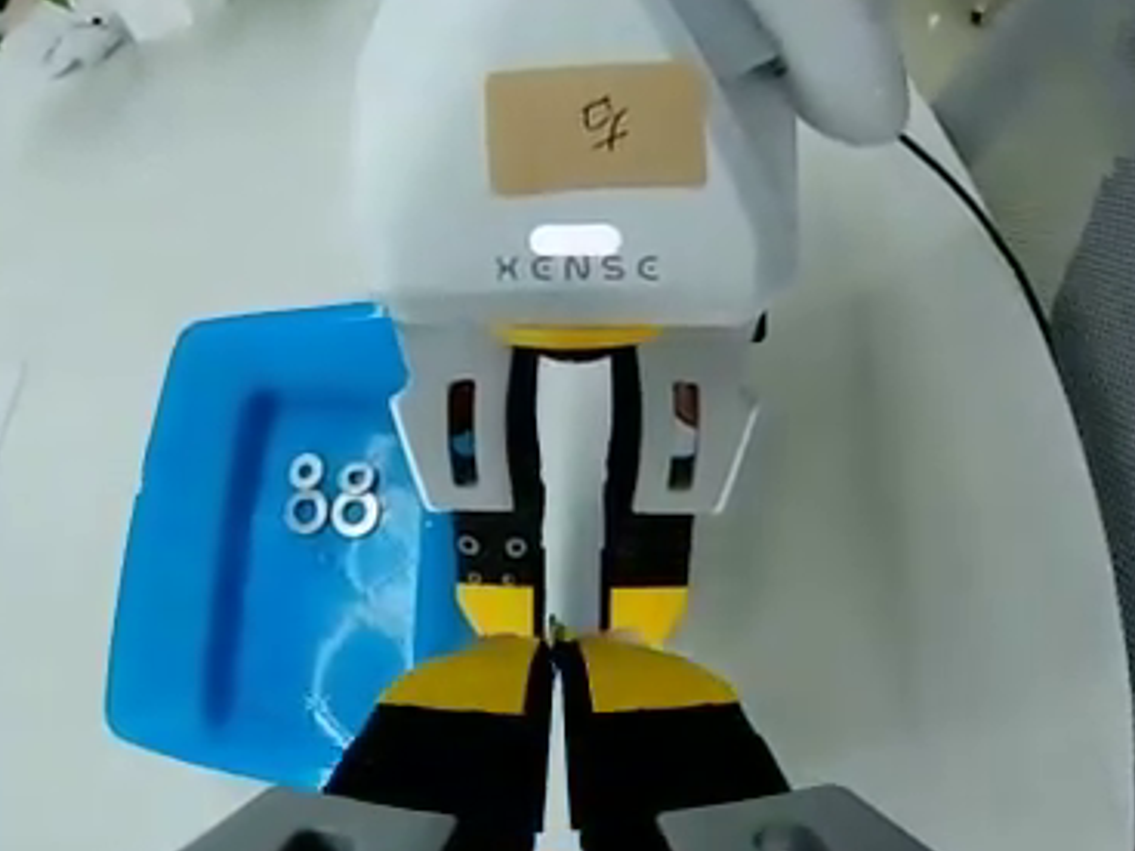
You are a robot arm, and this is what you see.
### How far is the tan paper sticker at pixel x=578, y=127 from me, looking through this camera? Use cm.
About 7.4 centimeters from the camera.

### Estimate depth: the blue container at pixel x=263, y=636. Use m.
Approximately 0.217 meters.

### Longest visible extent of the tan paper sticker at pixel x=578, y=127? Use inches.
I'd guess 1.0 inches.

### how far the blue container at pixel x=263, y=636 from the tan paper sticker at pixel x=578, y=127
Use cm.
Just about 23.0 centimeters.

